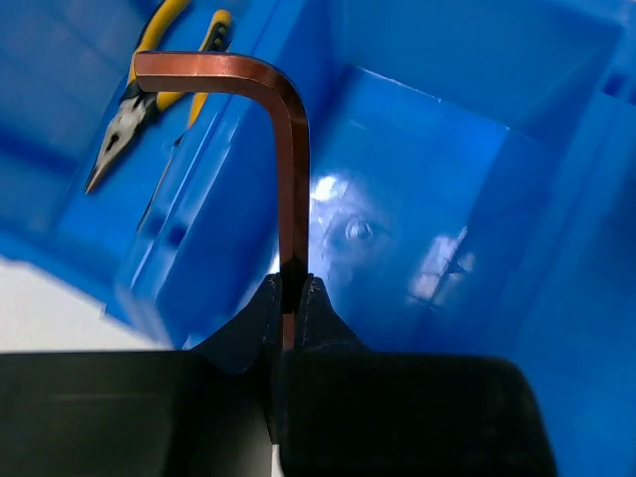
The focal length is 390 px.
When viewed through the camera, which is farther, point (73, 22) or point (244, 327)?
point (73, 22)

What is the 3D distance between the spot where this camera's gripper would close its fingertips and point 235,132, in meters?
0.075

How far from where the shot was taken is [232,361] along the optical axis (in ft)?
0.232

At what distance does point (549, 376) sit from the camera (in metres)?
0.252

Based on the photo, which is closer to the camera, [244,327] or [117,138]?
[244,327]

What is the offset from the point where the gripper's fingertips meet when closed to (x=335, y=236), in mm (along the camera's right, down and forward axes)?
(23, -21, 123)

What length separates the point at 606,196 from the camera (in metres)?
0.155

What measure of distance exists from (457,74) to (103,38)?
238 millimetres

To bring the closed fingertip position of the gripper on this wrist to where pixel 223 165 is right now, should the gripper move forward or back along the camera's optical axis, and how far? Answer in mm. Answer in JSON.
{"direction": "forward", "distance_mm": 23}

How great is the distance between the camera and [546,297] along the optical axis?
15.4 cm

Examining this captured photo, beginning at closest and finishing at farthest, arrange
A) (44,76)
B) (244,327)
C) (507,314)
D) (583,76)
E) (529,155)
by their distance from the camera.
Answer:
(244,327)
(507,314)
(583,76)
(529,155)
(44,76)

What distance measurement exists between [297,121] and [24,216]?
0.805ft

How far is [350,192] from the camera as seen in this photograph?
274mm

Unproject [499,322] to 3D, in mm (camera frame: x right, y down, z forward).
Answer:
(76, 32, 155)

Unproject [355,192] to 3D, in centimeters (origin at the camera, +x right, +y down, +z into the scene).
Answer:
(3.1, -3.5, 27.3)

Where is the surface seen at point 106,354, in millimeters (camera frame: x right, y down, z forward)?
(-18, 10, 35)

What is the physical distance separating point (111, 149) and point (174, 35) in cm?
10.0

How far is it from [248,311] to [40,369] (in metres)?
0.073

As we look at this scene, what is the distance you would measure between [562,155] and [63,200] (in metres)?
0.316

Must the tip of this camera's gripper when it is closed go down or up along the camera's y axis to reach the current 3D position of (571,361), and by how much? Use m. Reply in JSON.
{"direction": "down", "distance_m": 0.061}

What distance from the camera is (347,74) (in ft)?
0.920

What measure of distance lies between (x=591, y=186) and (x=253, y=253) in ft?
0.631

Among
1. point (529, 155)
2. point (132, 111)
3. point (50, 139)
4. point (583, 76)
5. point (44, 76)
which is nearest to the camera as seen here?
point (583, 76)

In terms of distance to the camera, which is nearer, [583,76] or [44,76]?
[583,76]

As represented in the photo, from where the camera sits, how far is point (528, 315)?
0.507ft

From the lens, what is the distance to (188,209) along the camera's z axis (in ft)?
0.561

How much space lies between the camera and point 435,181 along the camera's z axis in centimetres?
26.9
